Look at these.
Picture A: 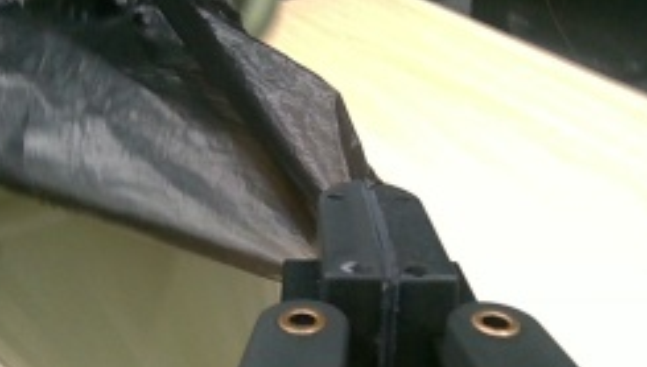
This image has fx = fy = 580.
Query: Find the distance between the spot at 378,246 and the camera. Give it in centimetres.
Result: 8.6
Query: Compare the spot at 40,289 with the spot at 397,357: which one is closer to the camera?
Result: spot at 397,357
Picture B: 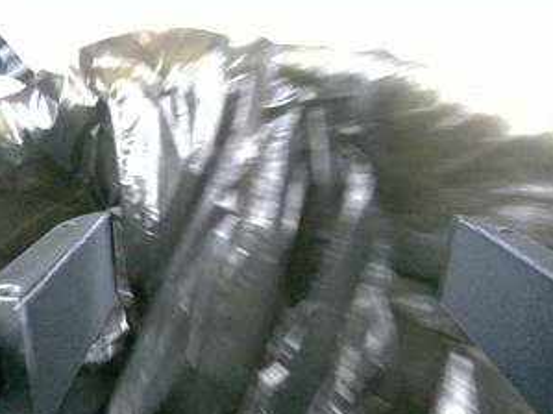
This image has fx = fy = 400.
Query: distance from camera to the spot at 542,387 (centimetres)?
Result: 7.4
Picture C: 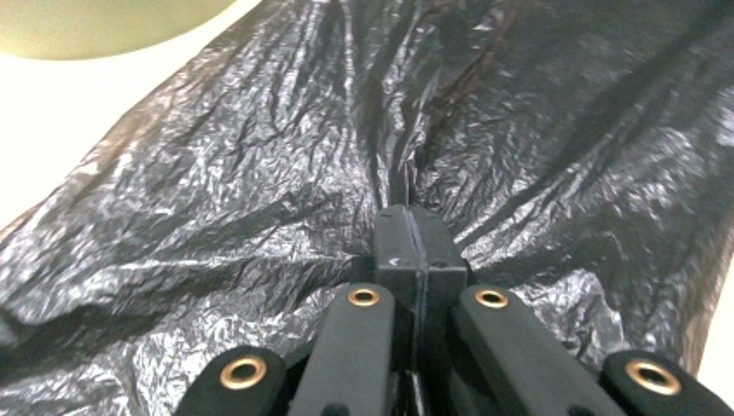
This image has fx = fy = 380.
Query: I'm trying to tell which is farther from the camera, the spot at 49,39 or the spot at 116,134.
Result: spot at 49,39
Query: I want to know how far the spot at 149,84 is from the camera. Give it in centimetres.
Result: 15.8
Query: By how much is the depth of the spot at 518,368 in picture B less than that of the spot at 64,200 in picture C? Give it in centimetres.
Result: 2.8
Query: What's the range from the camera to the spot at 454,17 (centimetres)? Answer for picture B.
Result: 37.5
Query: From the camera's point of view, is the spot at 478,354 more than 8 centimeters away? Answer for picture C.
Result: no
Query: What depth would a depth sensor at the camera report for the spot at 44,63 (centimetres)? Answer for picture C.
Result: 16.7
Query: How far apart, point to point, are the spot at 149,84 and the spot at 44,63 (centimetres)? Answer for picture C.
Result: 5.4
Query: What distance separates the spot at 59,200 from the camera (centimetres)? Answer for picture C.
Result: 10.7
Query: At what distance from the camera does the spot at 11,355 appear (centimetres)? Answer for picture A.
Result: 21.0
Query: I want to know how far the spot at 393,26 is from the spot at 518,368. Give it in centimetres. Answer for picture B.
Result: 34.3
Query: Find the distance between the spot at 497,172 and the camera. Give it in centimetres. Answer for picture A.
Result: 42.5
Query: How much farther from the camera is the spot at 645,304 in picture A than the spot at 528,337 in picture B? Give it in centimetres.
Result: 25.2
